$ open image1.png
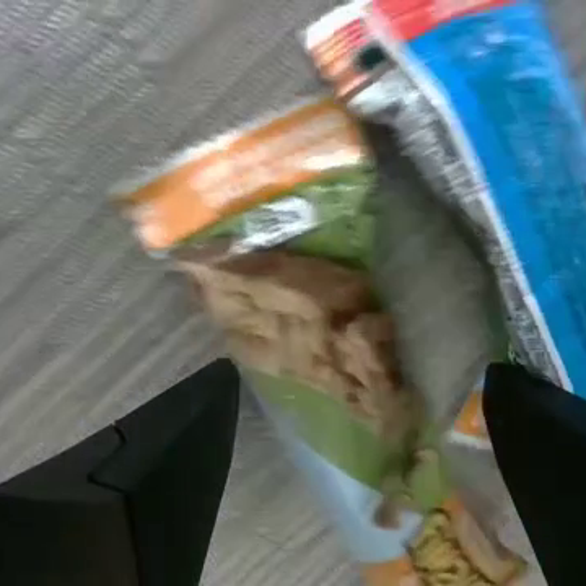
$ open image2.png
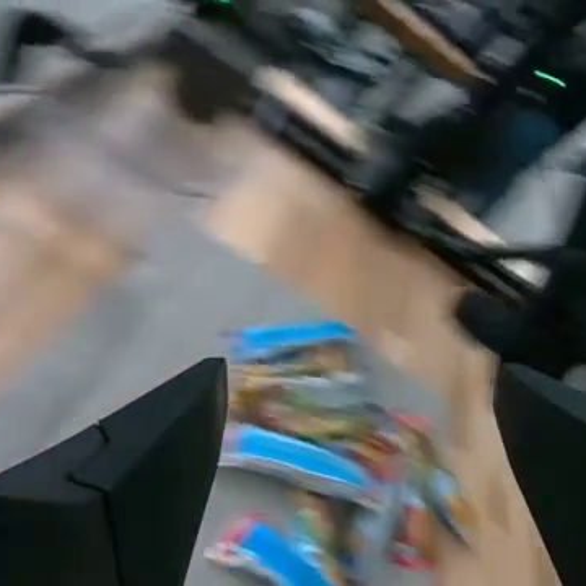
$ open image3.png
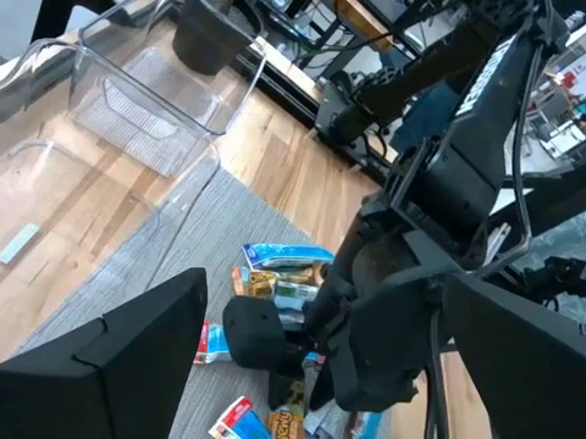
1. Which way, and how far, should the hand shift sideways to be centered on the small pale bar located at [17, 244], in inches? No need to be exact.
9 left
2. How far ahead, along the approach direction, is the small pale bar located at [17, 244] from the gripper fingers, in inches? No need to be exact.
8
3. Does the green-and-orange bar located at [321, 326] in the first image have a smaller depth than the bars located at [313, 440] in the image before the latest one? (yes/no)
Yes.
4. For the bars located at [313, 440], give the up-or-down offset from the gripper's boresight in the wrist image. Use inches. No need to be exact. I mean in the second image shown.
8 down
